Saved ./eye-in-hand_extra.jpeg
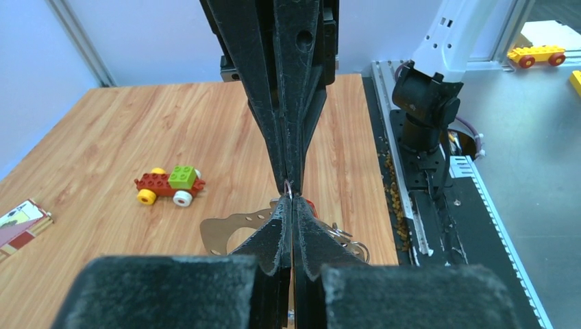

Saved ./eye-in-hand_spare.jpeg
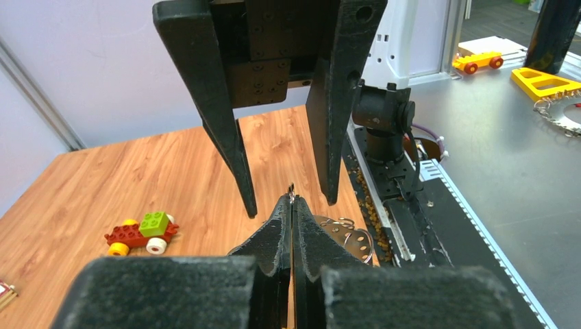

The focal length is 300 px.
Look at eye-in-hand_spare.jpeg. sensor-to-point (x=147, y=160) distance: 0.670m
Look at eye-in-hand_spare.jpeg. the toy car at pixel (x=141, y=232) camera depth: 0.445m
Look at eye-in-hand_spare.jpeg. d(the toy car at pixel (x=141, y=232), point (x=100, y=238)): 0.124m
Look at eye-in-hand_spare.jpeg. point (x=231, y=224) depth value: 0.482m
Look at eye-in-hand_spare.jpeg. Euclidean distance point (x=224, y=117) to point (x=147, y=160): 0.608m
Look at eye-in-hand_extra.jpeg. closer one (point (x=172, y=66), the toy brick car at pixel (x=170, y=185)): the toy brick car at pixel (x=170, y=185)
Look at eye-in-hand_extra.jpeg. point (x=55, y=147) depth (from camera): 0.612m
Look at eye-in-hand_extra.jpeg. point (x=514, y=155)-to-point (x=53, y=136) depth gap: 0.149m
